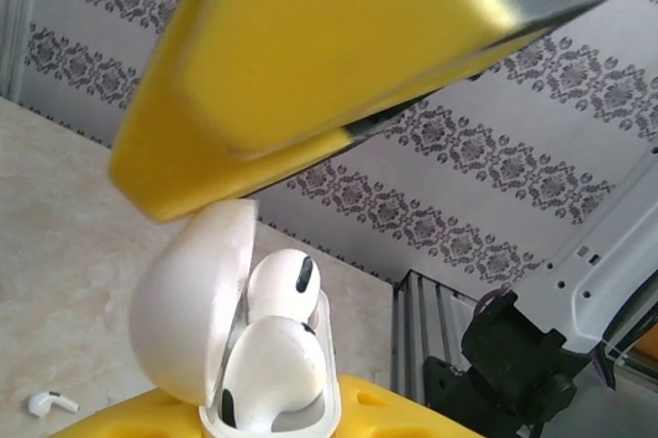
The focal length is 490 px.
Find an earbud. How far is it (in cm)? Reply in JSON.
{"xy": [275, 370], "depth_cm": 7.0}
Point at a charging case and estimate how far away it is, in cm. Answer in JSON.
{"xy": [188, 315], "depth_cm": 6.7}
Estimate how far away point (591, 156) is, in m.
0.633
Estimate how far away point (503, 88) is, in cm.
63.0
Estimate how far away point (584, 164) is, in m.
0.639
